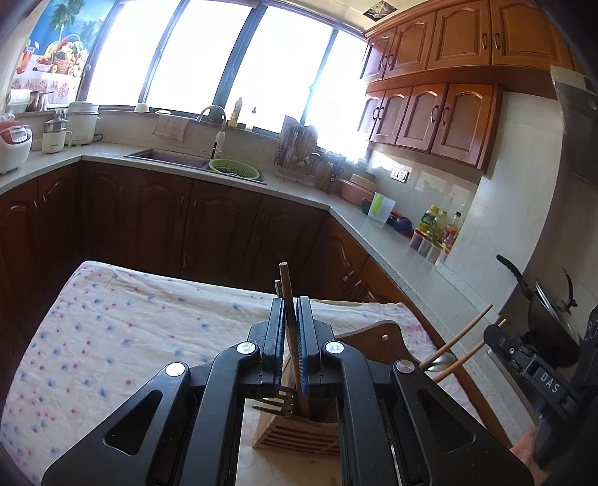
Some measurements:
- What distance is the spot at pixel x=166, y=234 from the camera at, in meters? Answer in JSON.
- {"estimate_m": 1.109}
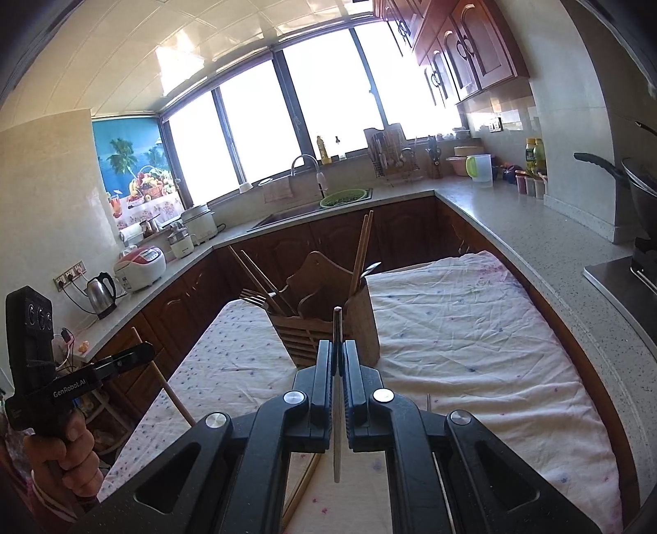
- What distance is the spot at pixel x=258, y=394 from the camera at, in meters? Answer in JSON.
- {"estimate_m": 0.386}
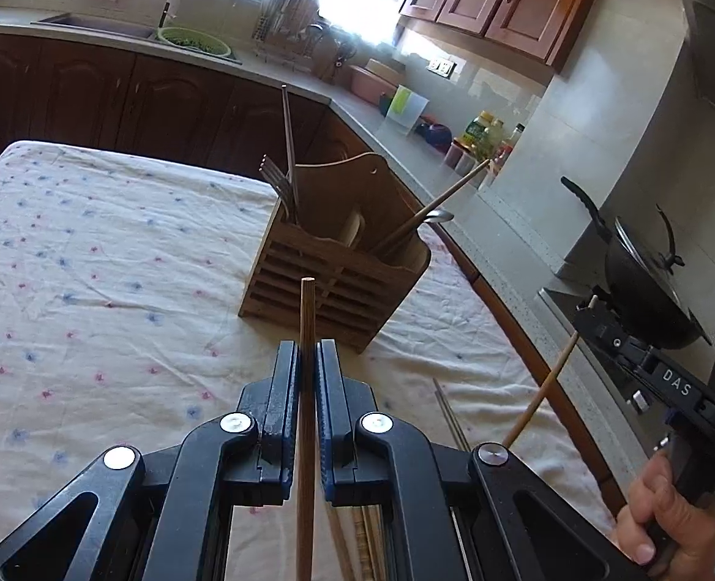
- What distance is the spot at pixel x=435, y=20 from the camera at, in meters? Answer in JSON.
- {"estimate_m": 1.178}
